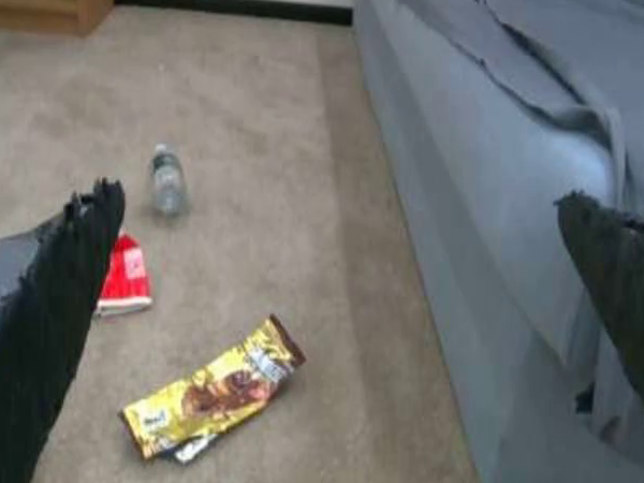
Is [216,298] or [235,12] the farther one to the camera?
[235,12]

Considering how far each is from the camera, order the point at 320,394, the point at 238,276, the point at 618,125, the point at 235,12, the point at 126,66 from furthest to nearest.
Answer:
the point at 235,12 > the point at 126,66 > the point at 238,276 > the point at 320,394 > the point at 618,125

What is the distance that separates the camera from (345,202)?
3.115 feet

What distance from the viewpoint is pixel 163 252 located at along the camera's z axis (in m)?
0.79

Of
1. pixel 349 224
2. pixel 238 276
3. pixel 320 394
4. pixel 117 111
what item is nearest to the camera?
pixel 320 394

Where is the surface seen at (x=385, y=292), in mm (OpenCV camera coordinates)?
(92, 56, 779)

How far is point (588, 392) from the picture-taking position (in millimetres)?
404

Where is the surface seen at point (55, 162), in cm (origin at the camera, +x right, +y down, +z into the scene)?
(-49.7, -11.0, 94.1)

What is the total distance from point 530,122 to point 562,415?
20.1cm

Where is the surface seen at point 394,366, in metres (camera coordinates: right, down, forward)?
(0.090, 0.117, 0.670)

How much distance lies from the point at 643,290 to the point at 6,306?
0.10 meters

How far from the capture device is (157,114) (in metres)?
1.13

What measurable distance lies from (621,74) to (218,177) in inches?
27.00

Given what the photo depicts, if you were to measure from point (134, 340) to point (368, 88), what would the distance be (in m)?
0.84

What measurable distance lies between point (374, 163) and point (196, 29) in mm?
836

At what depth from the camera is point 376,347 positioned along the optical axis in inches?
27.24

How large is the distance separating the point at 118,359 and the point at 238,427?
16.7 cm

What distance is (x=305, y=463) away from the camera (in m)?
0.56

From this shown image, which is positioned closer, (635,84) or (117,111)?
(635,84)

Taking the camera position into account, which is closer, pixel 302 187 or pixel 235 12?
pixel 302 187

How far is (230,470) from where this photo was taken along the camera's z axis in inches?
21.22

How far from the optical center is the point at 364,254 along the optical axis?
84.1 centimetres

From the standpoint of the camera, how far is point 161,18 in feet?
5.44
